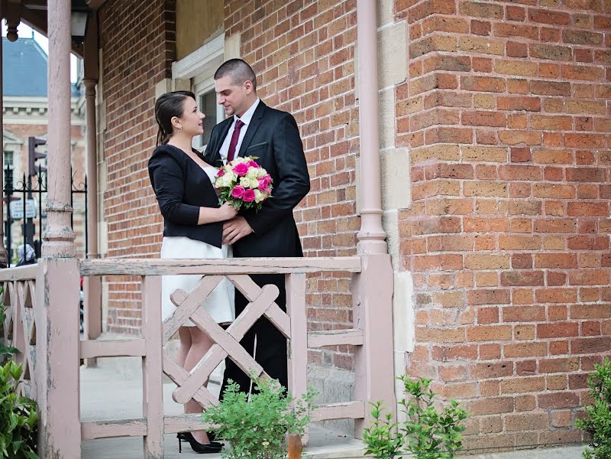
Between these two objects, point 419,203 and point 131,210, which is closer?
point 419,203

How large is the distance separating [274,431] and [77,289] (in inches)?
46.6

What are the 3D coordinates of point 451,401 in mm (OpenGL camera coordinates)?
(654, -766, -4148)

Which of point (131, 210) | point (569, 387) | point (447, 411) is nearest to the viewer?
point (447, 411)

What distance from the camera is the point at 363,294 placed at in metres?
4.91

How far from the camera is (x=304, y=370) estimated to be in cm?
476

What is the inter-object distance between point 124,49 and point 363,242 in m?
5.95

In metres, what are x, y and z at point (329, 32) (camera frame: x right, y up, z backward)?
(0.15, 1.23, -5.81)

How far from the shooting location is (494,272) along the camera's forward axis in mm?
4782

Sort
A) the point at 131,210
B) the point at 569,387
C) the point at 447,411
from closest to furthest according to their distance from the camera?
the point at 447,411, the point at 569,387, the point at 131,210

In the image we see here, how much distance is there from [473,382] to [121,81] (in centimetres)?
670

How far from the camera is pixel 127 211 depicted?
32.5 feet

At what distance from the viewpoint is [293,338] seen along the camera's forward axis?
15.6 feet

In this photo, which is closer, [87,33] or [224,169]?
[224,169]

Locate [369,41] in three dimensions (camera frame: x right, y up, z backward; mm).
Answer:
(344, 1011, -5009)

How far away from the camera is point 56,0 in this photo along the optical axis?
4630 millimetres

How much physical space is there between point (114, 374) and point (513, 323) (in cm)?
587

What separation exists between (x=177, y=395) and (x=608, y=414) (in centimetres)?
205

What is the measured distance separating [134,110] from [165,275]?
521 centimetres

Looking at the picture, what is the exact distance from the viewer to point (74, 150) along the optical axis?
4737 cm

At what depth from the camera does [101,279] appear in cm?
1058

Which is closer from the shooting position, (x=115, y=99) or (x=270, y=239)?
(x=270, y=239)

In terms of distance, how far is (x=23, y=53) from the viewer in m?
48.0
